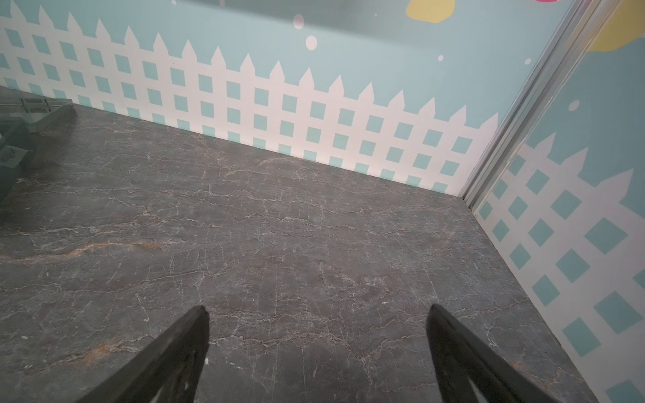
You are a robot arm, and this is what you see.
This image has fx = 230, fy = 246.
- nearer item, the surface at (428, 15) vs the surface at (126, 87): The surface at (428, 15).
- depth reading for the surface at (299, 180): 16.0 inches.
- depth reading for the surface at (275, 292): 9.1 inches.
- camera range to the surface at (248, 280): 9.3 inches.
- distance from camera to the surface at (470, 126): 17.3 inches.
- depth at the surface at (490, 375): 2.4 inches.
